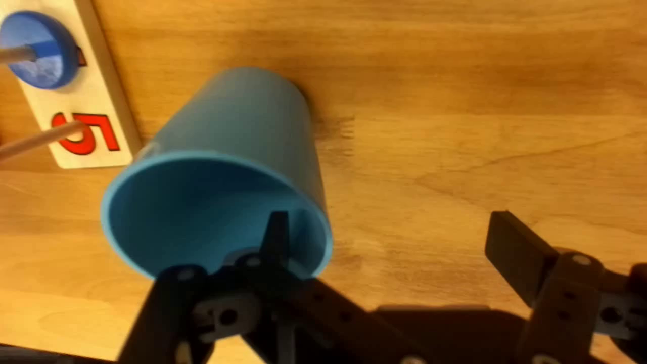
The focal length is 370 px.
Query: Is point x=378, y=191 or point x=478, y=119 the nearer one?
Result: point x=478, y=119
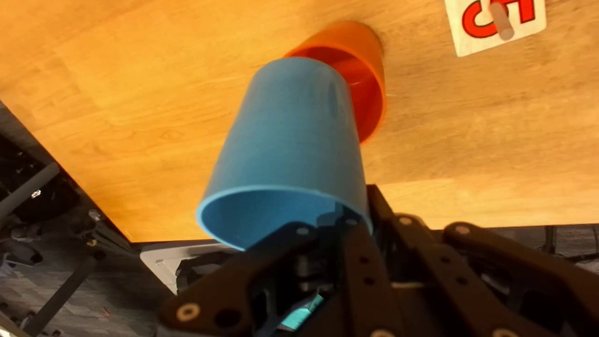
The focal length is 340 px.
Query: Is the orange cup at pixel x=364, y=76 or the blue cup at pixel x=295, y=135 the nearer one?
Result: blue cup
